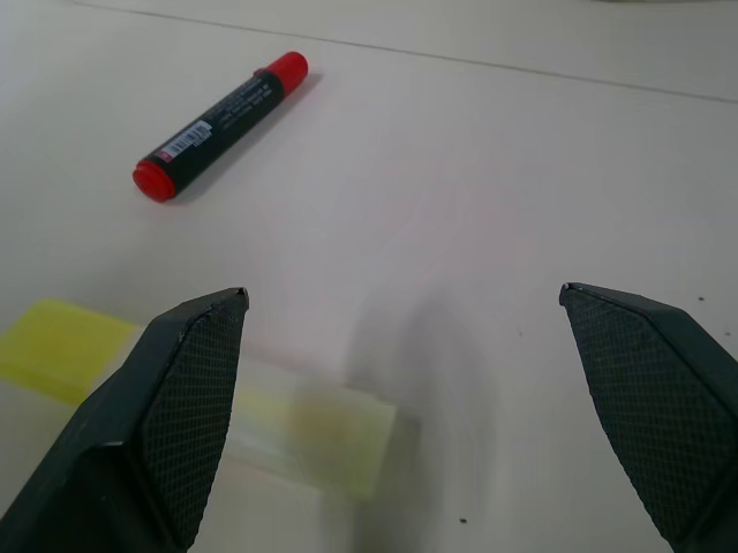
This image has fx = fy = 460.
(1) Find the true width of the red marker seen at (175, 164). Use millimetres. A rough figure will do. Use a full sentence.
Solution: The width of the red marker seen at (175, 164) is 18 mm.
